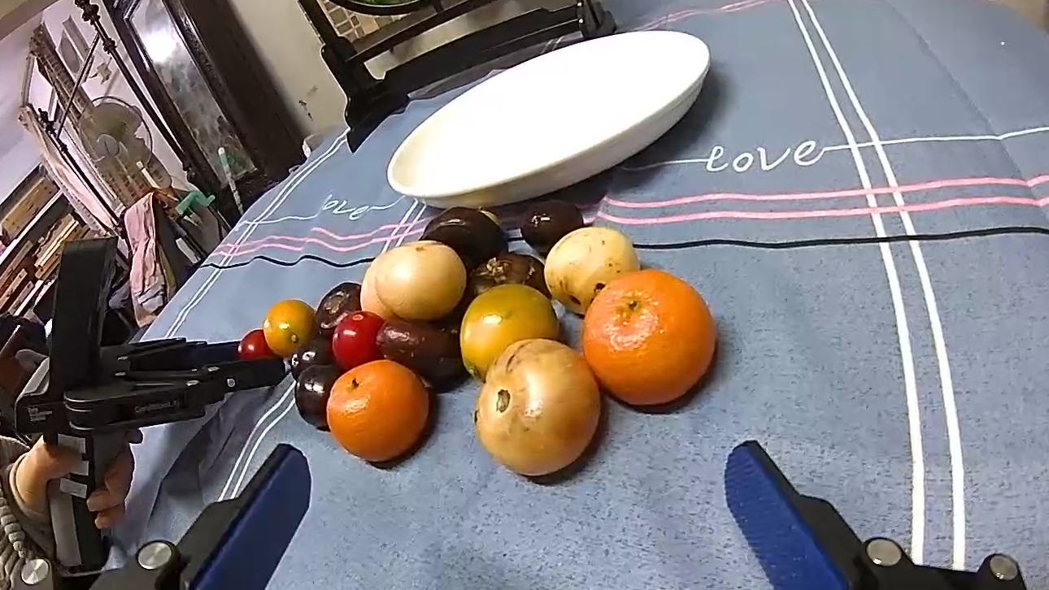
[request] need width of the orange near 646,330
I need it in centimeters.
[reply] 4.3
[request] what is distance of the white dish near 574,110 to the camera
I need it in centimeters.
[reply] 37.1
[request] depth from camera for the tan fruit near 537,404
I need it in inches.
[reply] 5.9
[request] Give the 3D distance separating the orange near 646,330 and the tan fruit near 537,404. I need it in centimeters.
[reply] 4.0
